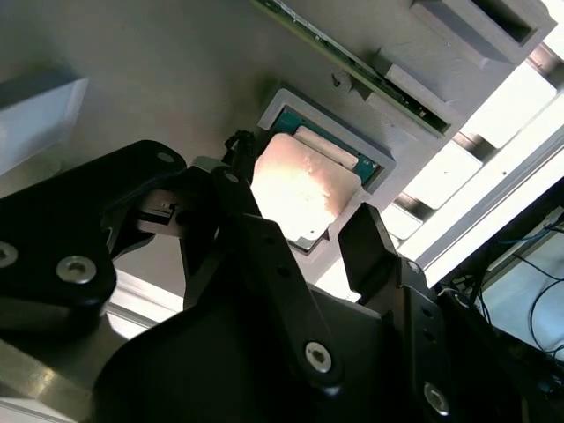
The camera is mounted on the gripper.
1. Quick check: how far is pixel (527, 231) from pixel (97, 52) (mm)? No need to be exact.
~1105 mm.
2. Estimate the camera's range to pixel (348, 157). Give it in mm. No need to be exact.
~143 mm.
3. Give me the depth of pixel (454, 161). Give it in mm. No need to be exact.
~162 mm.
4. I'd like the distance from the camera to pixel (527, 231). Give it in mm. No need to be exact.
~943 mm.
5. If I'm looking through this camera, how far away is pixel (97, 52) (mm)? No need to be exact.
~135 mm.
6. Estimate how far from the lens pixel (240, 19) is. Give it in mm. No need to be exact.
~128 mm.
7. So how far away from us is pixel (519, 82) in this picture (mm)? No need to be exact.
~143 mm.
